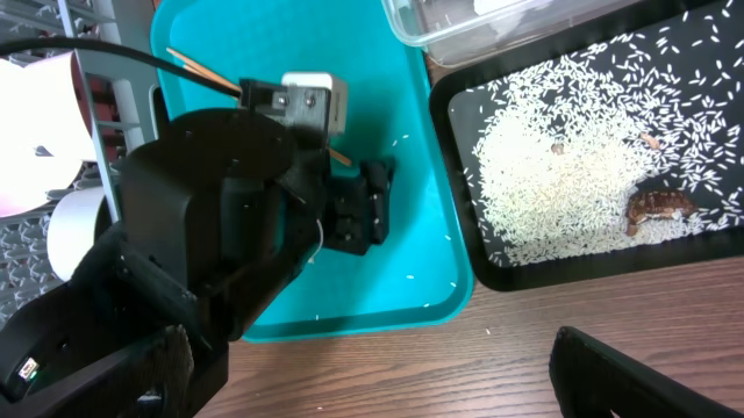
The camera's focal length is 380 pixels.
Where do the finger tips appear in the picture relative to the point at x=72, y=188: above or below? Below
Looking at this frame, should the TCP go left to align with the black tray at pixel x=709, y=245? No
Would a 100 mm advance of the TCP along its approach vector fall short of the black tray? Yes
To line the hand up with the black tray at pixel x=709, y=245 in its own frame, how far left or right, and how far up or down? Right by 253 mm, down by 70 mm
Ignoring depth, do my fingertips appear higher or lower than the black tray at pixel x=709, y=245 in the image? Lower
